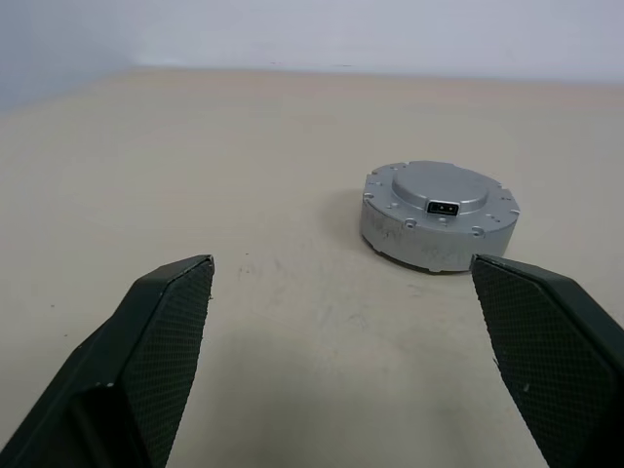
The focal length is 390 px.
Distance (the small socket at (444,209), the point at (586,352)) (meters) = 0.132
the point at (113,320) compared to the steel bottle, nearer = Not found
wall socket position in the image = No wall socket in this image
